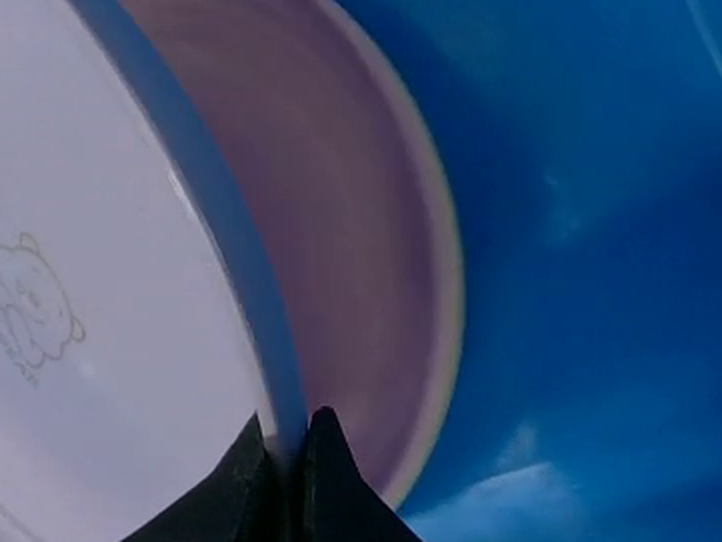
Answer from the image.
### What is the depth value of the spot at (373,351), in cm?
I'd estimate 22.5 cm.

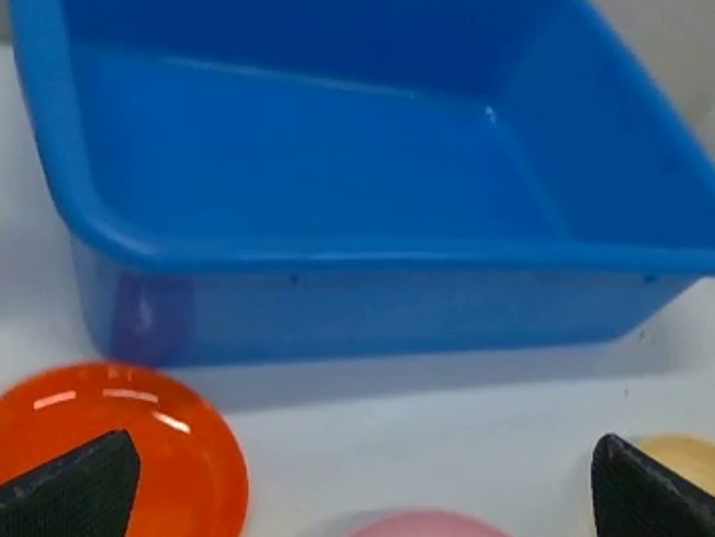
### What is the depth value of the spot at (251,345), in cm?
I'd estimate 49.4 cm.

